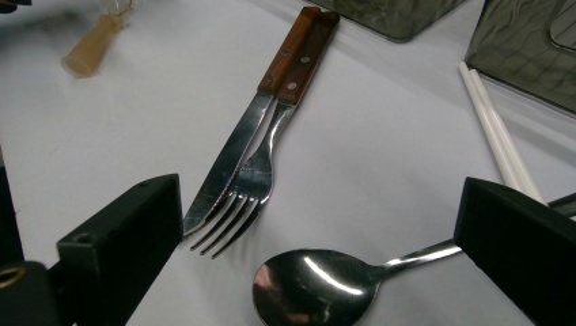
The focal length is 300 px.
line length the shiny steel spoon seen at (319, 285) to the fork seen at (247, 194) = 61 mm.
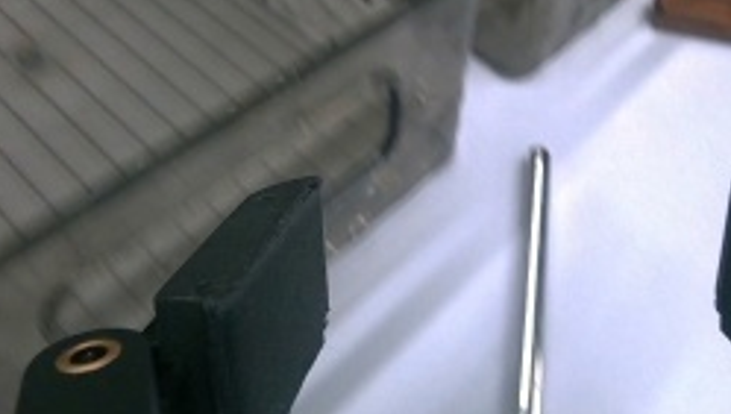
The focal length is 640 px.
line length pixel (186, 69) to the thin metal rod seen at (532, 224) = 130 mm.
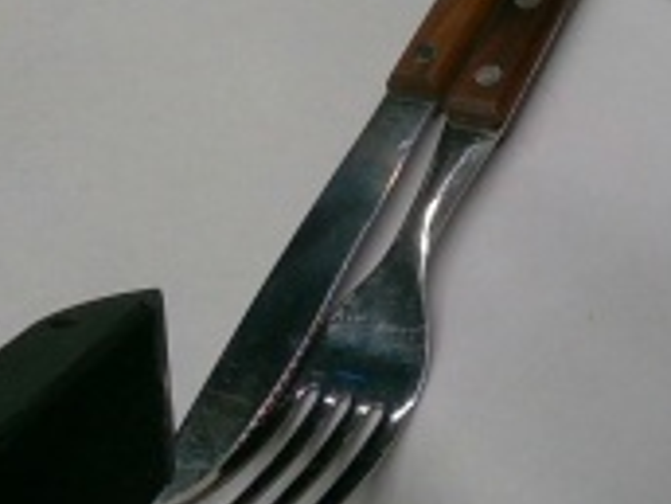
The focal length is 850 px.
line length pixel (118, 384) to pixel (513, 5) = 144 mm.
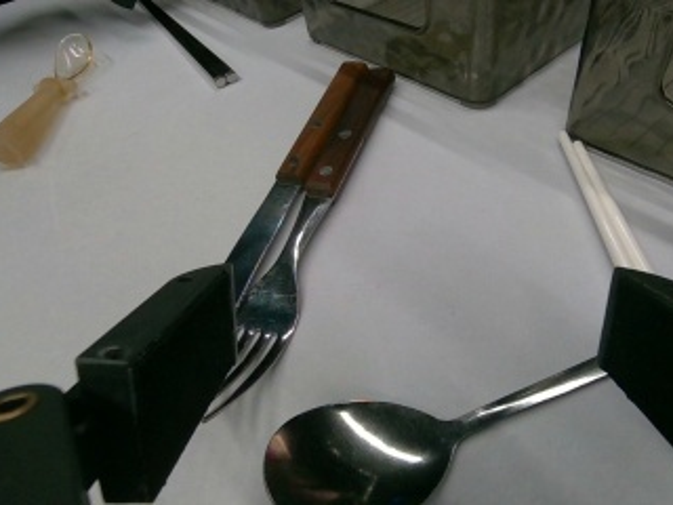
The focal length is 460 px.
line length the metal spoon seen at (369, 447) to pixel (531, 57) = 206 mm.
